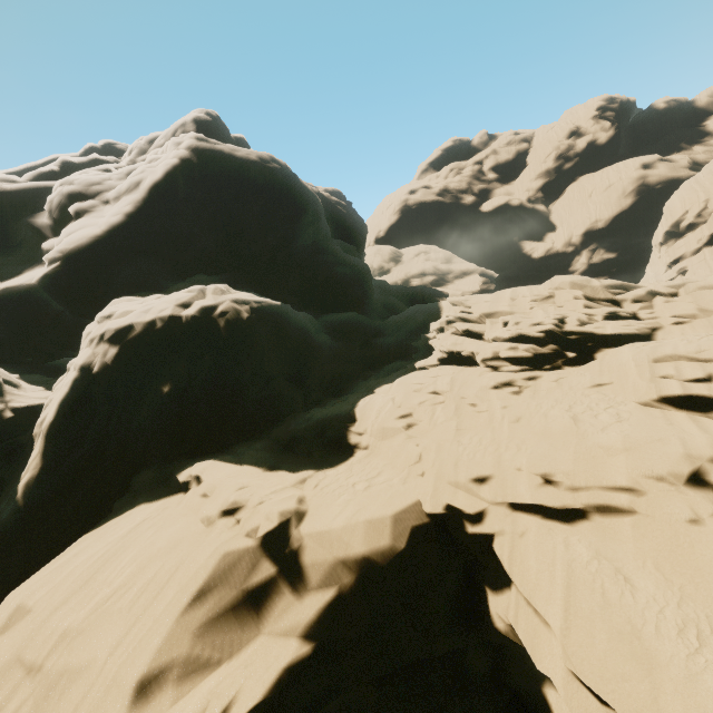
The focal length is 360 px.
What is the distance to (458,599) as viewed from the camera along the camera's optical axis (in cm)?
853

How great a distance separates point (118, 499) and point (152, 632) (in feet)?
23.2

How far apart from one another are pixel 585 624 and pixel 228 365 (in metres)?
13.0

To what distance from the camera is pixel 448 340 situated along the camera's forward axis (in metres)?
16.2

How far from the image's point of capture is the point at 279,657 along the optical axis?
6906mm

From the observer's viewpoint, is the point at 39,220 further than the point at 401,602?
Yes

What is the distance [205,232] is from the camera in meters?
27.1

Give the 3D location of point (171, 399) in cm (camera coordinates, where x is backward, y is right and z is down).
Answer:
(-1337, -696, 161)

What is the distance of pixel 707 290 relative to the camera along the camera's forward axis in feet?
45.4

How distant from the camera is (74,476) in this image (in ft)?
41.0

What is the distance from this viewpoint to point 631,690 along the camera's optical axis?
446cm

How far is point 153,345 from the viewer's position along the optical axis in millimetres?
14742

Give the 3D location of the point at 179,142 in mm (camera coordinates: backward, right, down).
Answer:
(-30547, -15130, -18376)

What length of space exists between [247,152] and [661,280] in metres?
70.6

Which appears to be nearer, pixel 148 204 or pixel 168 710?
pixel 168 710

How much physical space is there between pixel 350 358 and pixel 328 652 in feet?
54.8

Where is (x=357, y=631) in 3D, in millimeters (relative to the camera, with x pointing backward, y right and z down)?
(-7680, 12, 5916)

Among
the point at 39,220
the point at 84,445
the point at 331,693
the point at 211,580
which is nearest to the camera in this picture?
the point at 331,693

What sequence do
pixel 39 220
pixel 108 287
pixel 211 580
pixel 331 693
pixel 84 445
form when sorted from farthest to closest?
pixel 39 220
pixel 108 287
pixel 84 445
pixel 211 580
pixel 331 693

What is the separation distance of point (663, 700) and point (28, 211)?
44.1 meters

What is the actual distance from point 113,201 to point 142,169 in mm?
3571

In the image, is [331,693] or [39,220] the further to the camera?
[39,220]

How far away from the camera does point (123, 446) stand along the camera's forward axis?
1337 cm
